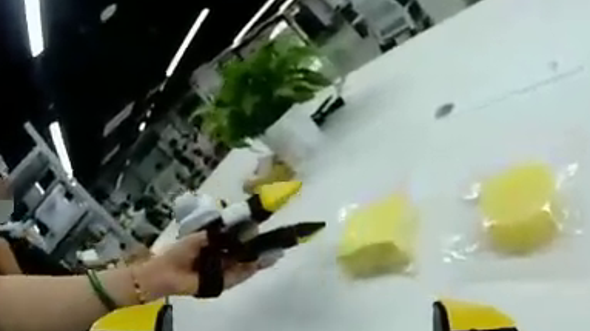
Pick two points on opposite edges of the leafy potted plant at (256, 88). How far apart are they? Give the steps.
Real size ≈ 27.2 cm
Edge pixels: (222, 69), (311, 121)
Size in the image = √((311 − 222)² + (121 − 69)²) = 103 px
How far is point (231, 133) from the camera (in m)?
0.85
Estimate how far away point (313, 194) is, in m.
0.66
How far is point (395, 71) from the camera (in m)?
0.89
